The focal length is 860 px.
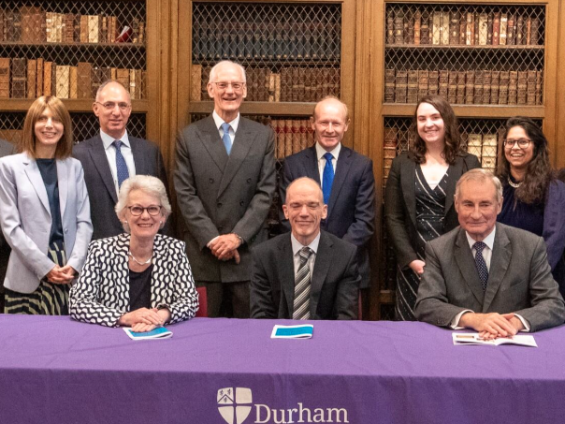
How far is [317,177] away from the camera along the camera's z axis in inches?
183

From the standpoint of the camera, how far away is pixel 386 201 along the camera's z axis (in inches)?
183

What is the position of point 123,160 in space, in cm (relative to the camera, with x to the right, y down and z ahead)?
(-83, -27, 450)

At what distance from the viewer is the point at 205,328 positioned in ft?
10.4

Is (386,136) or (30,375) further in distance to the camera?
(386,136)

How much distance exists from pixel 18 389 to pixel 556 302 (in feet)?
6.30

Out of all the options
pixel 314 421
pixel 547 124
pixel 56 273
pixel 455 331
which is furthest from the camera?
pixel 547 124

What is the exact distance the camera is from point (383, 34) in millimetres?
4990

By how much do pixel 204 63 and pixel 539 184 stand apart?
2.09 m

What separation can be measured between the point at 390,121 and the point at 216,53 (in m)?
1.11

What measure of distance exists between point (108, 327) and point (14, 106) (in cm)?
237

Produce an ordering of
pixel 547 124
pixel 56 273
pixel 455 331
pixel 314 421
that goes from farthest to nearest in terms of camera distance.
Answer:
pixel 547 124 > pixel 56 273 > pixel 455 331 > pixel 314 421

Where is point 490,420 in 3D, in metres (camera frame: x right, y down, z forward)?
(0.63, 0.63, 2.56)

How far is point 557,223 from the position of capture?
4216 millimetres

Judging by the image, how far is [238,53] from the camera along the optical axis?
5142 mm

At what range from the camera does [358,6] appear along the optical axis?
4969 millimetres

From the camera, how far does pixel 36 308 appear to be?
13.3ft

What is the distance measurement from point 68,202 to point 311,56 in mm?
1792

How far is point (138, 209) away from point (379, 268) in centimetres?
212

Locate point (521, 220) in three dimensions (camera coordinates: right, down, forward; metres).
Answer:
(1.21, 0.04, 4.30)

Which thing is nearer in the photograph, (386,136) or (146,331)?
(146,331)

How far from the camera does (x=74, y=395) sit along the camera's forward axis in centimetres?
264

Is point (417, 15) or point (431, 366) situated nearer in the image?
point (431, 366)
